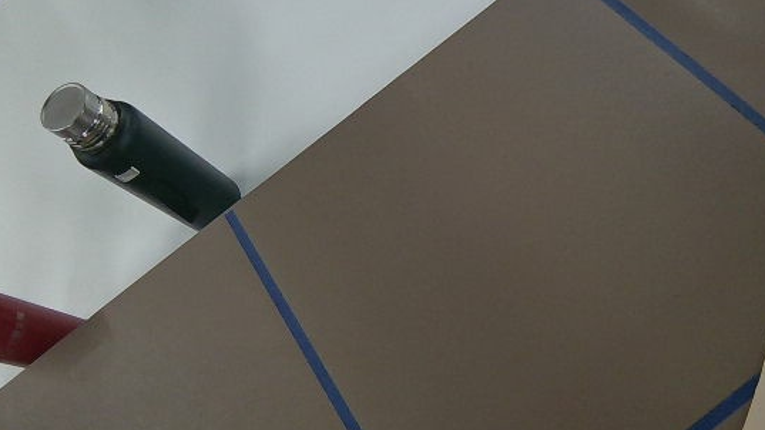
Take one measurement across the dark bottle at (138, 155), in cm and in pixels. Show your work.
True size ≈ 6.8 cm
Endpoints: (118, 186), (158, 126)
Size in pixels = √((158 - 118)² + (186 - 126)²) = 72 px
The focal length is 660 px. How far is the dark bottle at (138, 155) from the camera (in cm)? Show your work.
Depth = focal length · true size / size in pixels = 660 · 6.8 / 72 = 62.3 cm
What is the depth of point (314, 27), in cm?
83.3
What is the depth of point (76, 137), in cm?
57.0
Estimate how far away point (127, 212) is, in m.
0.81
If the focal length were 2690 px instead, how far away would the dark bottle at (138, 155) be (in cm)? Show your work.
Depth = focal length · true size / size in pixels = 2690 · 6.8 / 72 = 254.1 cm
